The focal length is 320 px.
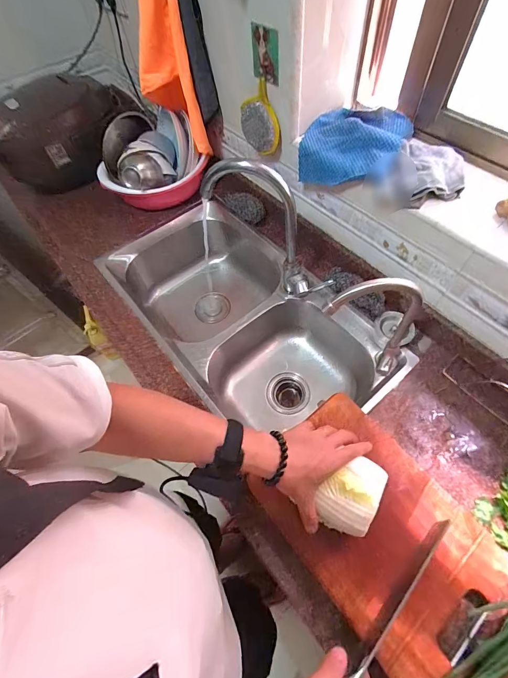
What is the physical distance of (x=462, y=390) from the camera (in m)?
0.60

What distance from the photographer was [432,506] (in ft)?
1.67

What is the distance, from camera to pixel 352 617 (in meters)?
0.46

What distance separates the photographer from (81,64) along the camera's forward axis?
43.84 inches

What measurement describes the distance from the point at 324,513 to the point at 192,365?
1.306ft

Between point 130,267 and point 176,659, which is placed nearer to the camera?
point 176,659

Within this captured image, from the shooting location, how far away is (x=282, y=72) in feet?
1.94

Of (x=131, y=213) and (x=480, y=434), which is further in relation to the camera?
(x=131, y=213)

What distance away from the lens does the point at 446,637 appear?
0.46 meters

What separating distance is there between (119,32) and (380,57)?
89.9 centimetres

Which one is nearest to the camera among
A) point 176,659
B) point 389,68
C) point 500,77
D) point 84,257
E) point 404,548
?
point 176,659

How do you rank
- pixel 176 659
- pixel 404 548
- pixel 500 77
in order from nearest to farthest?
pixel 176 659, pixel 404 548, pixel 500 77

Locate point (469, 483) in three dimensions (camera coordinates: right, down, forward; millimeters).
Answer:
(368, 245, 546)

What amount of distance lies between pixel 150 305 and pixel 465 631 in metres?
0.94

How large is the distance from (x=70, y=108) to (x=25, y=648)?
113.6 cm

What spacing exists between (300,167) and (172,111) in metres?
0.44

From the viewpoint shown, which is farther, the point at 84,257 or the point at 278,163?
the point at 84,257

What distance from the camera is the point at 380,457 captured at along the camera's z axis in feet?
1.83

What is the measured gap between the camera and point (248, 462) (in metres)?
0.41

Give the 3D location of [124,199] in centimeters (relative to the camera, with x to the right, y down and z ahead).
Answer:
(-37.6, -41.0, 94.0)

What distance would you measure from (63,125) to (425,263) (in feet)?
3.40

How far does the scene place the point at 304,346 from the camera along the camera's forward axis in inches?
33.67

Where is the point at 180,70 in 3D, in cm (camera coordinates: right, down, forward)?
(-18.4, -68.3, 79.6)
